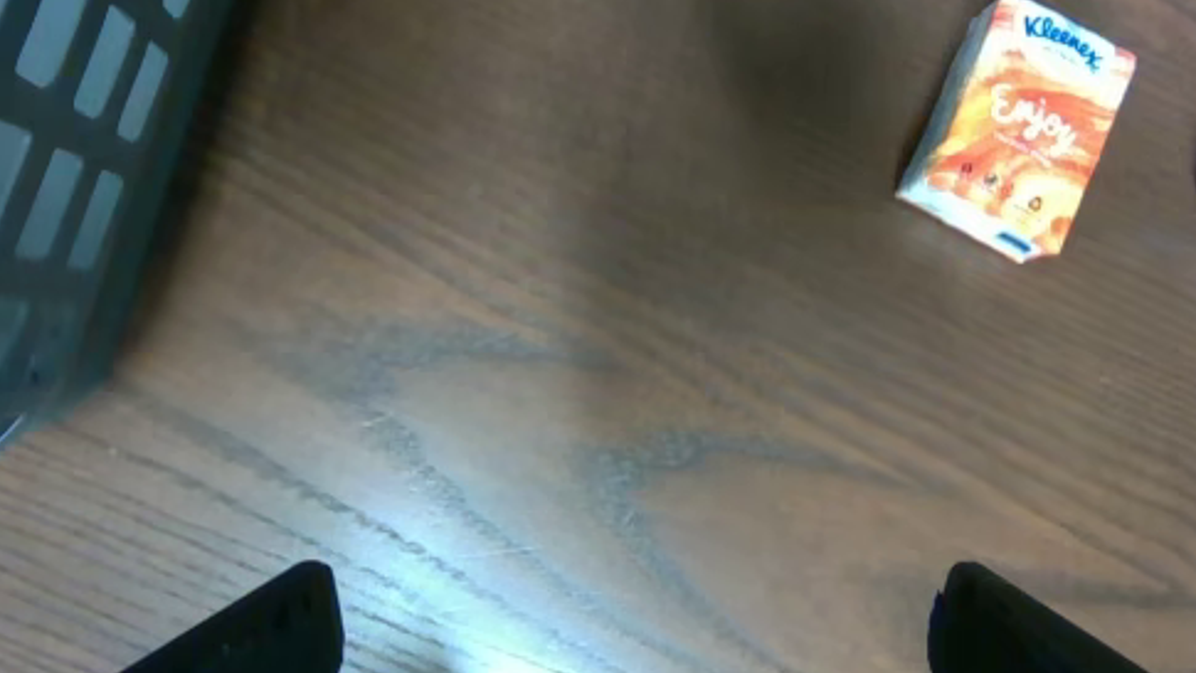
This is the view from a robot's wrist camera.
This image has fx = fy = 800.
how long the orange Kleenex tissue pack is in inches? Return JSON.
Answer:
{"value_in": 3.0}
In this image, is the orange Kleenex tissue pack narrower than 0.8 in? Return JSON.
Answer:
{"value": false}
